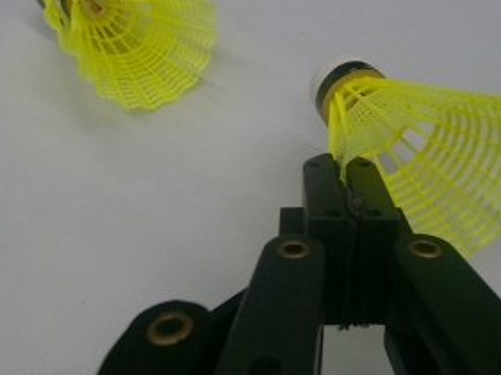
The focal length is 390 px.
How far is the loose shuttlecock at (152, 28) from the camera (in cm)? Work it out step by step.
Real span ≈ 6.9 cm
Endpoints: (54, 28), (214, 28)
Span in pixels = 214 - 54 = 160 px
Distance from the camera = focal length × real span / span in pixels = 390 × 6.9 / 160 = 16.8 cm
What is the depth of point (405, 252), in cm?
7.1
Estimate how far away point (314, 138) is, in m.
0.179
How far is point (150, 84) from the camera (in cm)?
18.3
